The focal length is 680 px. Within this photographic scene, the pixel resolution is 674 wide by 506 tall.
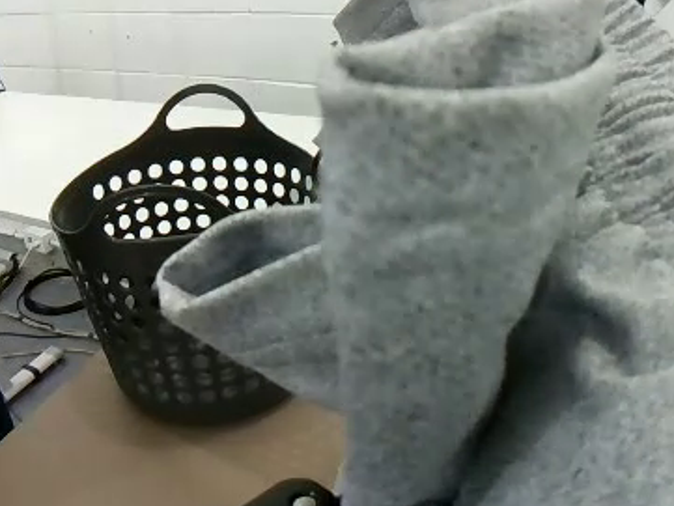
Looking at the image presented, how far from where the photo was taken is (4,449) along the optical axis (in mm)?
547

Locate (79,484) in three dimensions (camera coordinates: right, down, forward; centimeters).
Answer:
(-21.5, 19.8, 51.9)

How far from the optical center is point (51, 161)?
1.231 m

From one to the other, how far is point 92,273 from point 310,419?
236mm

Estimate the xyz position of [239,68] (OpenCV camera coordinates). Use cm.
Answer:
(-26.9, -50.4, 178.9)

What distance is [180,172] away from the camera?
679 mm

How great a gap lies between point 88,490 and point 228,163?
0.351m

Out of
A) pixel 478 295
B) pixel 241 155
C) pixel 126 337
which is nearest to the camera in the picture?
pixel 478 295

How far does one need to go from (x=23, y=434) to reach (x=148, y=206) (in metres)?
0.259

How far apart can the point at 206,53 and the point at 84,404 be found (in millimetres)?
1399

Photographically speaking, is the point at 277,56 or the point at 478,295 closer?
the point at 478,295

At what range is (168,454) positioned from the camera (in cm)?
55.5

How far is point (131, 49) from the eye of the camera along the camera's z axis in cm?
190.2

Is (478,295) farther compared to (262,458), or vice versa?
(262,458)

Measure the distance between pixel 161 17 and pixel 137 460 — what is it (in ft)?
5.135

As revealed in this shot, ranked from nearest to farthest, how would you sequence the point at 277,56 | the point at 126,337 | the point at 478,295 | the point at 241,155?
the point at 478,295 → the point at 126,337 → the point at 241,155 → the point at 277,56

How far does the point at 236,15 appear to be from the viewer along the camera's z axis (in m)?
1.731

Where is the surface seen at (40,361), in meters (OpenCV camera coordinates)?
(-0.915, 0.349, 1.937)

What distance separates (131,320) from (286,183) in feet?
0.741

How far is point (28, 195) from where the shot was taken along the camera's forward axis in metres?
1.096

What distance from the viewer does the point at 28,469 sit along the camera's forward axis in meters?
0.528

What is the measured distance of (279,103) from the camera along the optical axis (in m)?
1.786

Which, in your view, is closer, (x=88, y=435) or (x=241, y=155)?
(x=88, y=435)
